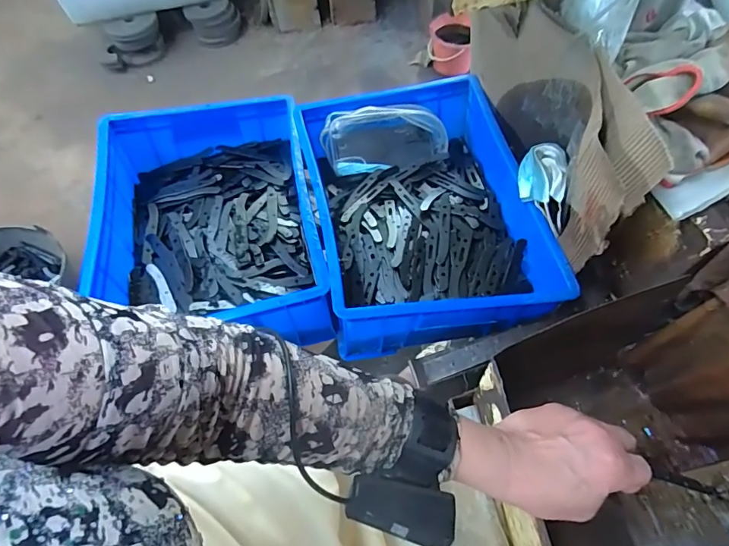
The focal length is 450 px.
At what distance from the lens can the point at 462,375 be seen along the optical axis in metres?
0.575

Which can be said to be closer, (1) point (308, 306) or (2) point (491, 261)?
(1) point (308, 306)

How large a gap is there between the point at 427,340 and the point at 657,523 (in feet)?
1.058

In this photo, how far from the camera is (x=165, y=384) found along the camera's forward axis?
0.787ft

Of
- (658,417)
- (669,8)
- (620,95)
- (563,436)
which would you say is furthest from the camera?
(658,417)

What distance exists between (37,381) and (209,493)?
290 millimetres

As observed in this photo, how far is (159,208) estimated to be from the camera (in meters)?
0.742

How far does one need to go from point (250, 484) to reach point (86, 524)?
0.300 metres

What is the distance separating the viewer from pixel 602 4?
441 mm

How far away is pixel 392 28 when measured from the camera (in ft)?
6.844

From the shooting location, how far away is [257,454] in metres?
0.294

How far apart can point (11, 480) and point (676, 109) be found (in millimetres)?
568

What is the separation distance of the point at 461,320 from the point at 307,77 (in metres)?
1.784

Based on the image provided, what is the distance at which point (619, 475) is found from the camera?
1.060 feet

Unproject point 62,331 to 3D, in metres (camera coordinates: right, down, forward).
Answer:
(-0.135, 0.026, 0.208)

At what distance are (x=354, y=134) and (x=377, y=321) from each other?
1.171ft

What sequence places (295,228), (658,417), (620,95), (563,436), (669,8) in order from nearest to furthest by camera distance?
1. (563,436)
2. (620,95)
3. (669,8)
4. (658,417)
5. (295,228)

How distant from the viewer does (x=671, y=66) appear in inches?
17.65

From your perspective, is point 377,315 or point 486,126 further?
point 486,126

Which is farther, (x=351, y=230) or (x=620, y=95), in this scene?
(x=351, y=230)

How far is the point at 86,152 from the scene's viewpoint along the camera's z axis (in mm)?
1873

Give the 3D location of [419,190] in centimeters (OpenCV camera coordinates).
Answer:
(9.2, -13.6, 75.1)

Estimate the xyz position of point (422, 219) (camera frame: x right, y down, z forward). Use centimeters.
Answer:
(9.1, -8.3, 70.6)
